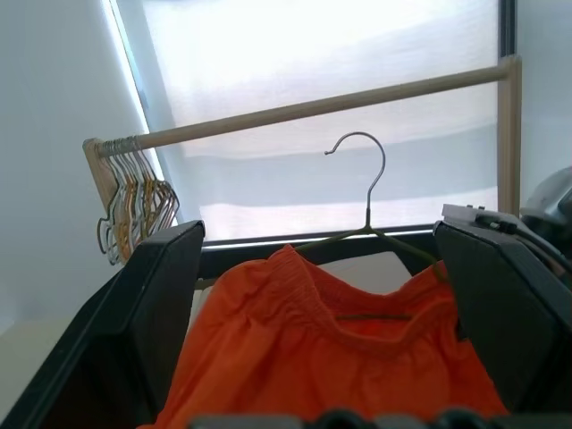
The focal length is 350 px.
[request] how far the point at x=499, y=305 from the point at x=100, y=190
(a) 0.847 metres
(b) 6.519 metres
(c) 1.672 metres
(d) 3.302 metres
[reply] a
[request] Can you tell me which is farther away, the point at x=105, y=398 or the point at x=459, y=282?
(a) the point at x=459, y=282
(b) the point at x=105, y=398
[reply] a
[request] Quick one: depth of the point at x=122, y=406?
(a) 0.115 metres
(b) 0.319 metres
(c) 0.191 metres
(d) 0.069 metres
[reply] d
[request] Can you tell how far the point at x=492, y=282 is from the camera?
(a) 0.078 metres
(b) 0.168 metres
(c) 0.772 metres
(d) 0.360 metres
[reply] a
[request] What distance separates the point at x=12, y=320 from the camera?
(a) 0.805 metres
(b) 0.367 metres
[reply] a
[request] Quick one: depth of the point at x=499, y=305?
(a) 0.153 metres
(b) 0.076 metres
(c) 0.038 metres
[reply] b
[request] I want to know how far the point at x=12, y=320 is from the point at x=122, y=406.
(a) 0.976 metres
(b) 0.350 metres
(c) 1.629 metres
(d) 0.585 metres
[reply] a
